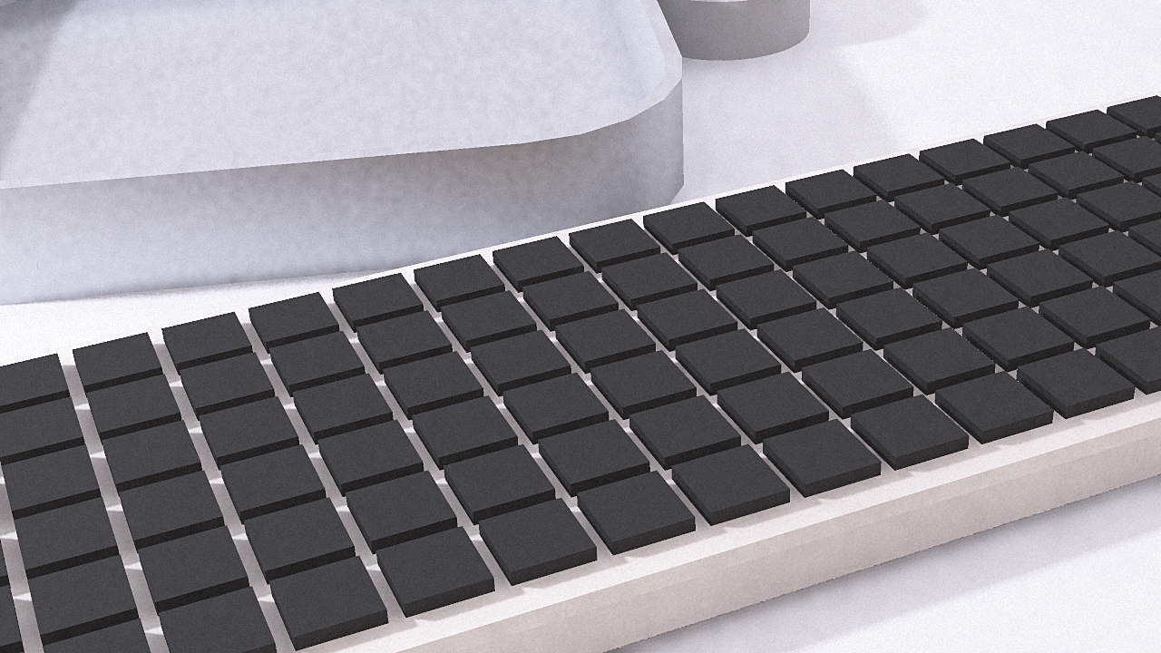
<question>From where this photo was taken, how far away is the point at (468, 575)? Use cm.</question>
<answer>29.2 centimetres.</answer>
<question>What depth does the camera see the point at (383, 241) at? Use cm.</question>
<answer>42.0 centimetres.</answer>
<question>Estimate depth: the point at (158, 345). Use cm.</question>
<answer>36.9 centimetres.</answer>
